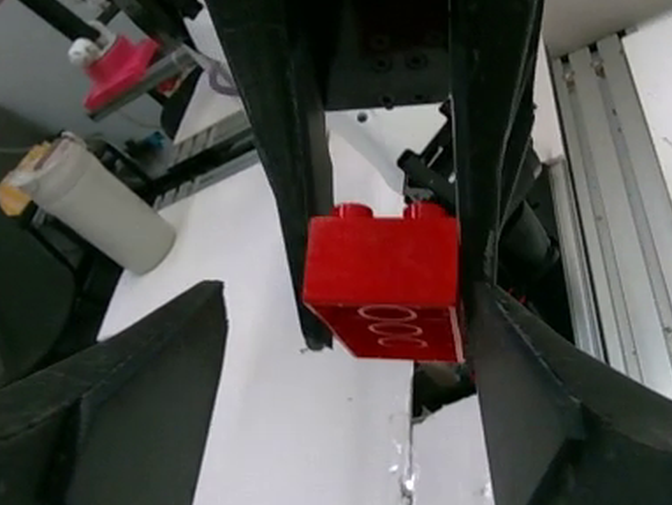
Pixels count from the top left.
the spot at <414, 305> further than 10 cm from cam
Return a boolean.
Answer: True
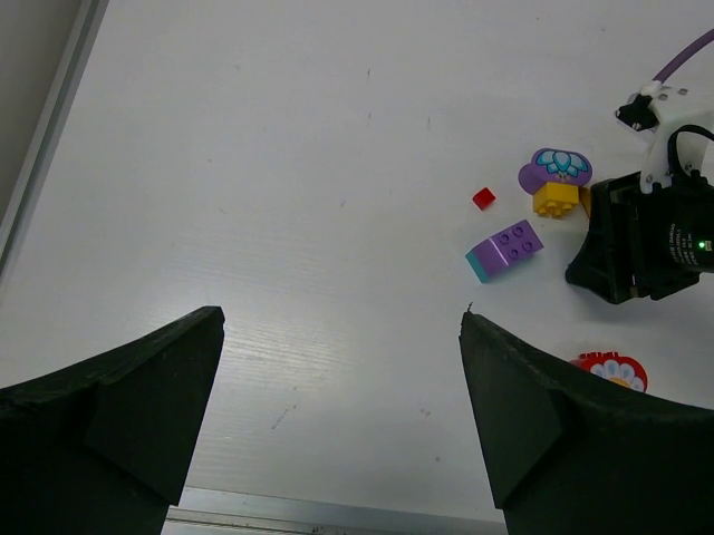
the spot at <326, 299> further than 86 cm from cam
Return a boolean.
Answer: False
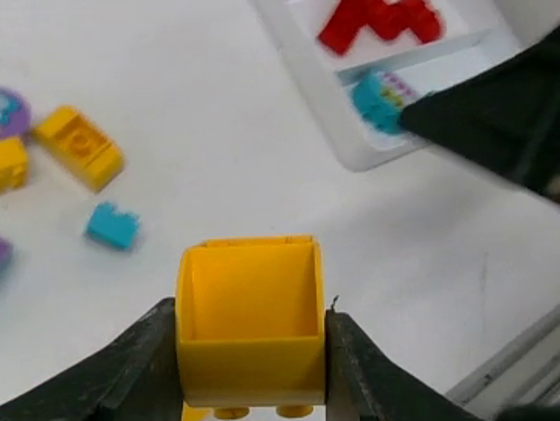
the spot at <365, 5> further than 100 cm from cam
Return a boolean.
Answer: False
